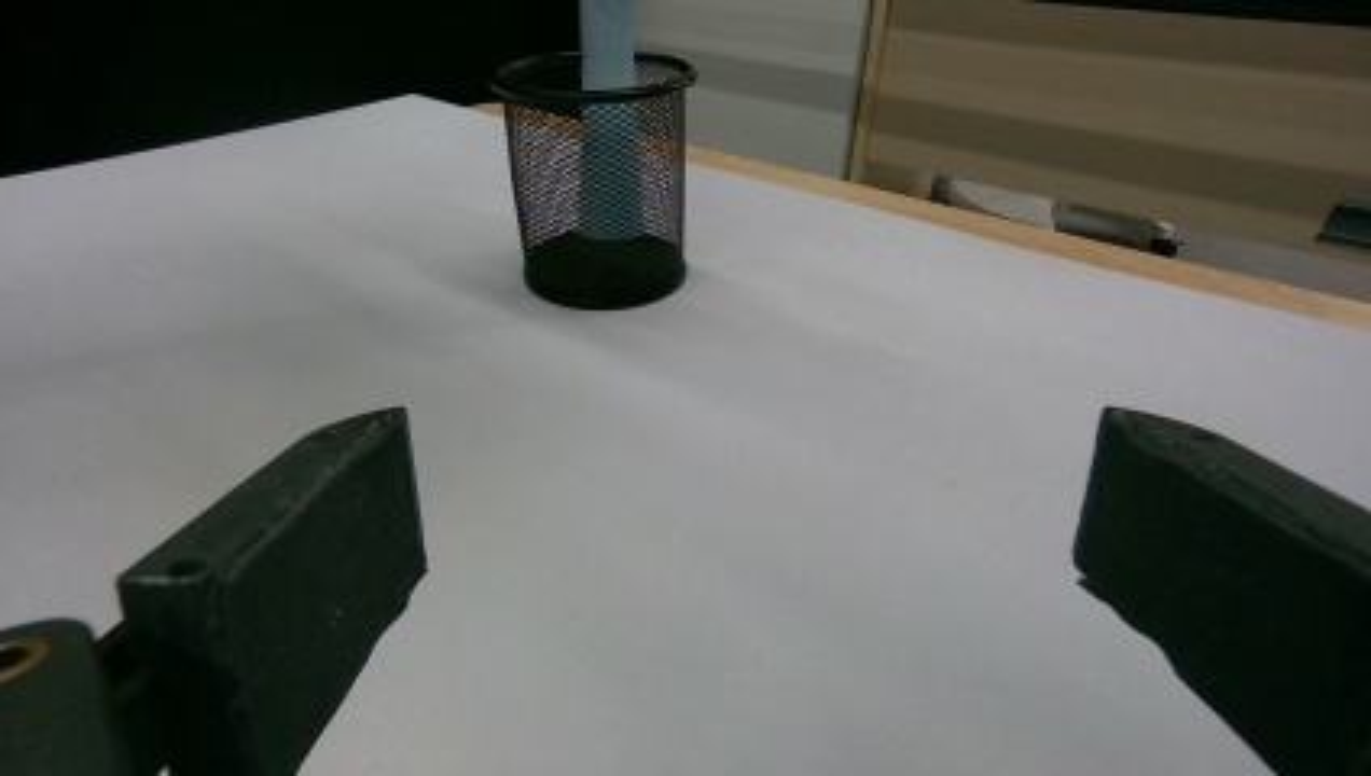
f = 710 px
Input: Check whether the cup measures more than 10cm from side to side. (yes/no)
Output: No.
